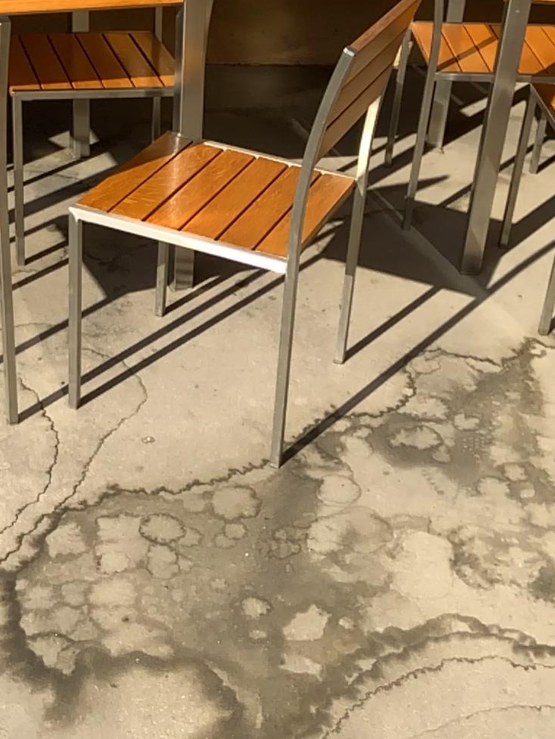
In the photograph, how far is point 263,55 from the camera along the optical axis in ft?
13.9

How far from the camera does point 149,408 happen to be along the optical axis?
255 centimetres

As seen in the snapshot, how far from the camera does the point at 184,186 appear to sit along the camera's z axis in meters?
2.42

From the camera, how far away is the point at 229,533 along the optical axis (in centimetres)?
225

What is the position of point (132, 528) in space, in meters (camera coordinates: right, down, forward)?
(-0.26, 0.29, 2.24)

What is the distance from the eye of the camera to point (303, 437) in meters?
2.51

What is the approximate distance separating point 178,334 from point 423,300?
643 millimetres

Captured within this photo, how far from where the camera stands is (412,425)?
8.48ft

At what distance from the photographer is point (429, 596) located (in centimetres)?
215

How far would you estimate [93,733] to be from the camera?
1.84m

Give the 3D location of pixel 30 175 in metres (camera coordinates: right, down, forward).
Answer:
(-0.68, -0.54, 3.32)

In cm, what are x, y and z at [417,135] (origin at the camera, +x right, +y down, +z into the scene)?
(44, -74, 383)

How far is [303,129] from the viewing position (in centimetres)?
411
